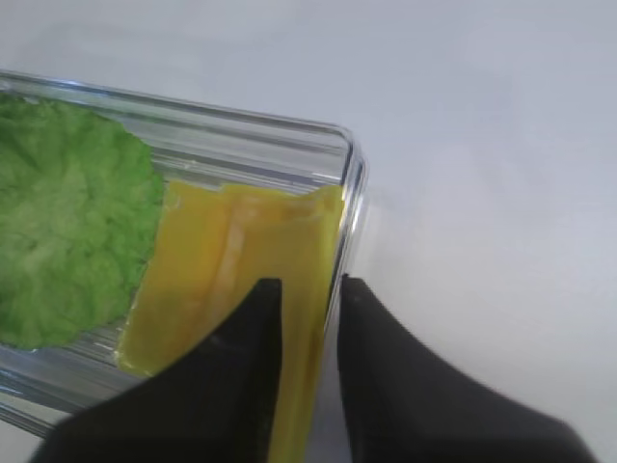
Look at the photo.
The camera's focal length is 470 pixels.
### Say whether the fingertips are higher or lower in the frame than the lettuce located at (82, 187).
lower

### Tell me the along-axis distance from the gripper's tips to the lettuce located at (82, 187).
4.7 in

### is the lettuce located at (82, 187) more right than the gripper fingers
no

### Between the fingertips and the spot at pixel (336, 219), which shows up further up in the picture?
the spot at pixel (336, 219)

